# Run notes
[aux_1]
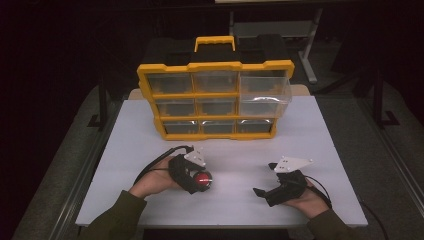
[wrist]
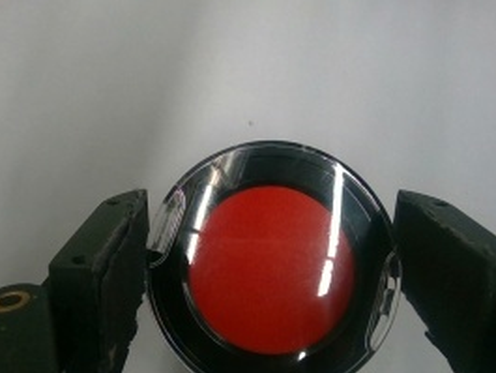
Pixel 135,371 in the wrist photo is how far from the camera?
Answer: Estimated at 12.6 centimeters.
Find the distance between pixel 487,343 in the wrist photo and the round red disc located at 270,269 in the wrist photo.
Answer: About 4.1 centimeters.
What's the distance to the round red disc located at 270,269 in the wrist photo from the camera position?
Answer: I'd estimate 8.8 centimeters.
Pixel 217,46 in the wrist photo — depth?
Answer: I'd say 16.3 centimeters.
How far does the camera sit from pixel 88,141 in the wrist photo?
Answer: Roughly 14.8 centimeters from the viewpoint.
